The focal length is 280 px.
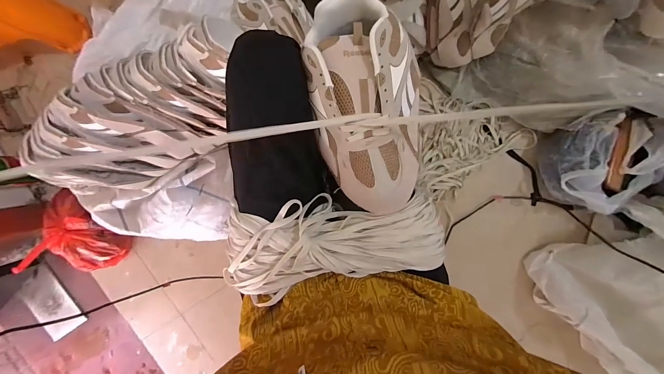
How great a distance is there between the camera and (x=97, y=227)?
0.652 m

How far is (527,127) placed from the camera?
702mm

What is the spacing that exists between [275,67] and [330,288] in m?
0.287

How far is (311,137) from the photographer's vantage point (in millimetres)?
375

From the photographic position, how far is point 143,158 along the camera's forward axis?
22.35 inches

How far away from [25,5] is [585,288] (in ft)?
4.750

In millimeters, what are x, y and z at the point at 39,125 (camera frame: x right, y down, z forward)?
(-523, -111, 504)

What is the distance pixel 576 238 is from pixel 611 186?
0.178 meters

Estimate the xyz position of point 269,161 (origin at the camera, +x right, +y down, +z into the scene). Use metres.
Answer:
(-0.078, -0.031, 0.349)

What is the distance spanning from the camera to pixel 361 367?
0.793ft

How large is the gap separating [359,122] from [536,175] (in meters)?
0.608

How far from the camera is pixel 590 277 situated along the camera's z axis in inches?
26.44

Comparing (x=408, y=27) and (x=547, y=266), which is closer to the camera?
(x=408, y=27)

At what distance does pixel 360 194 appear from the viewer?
359 mm

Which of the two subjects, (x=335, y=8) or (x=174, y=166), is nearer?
(x=335, y=8)

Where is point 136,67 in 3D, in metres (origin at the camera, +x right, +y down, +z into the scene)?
(-0.354, -0.216, 0.510)

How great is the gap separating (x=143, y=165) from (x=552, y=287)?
3.164 ft

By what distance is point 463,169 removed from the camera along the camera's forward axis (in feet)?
2.320

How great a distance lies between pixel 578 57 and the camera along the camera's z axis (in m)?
0.530

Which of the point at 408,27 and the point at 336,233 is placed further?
the point at 408,27

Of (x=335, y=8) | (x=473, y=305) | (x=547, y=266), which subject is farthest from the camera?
(x=547, y=266)

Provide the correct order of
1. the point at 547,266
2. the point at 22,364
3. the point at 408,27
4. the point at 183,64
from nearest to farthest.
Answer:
the point at 183,64, the point at 408,27, the point at 547,266, the point at 22,364

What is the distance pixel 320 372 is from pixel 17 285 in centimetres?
100.9
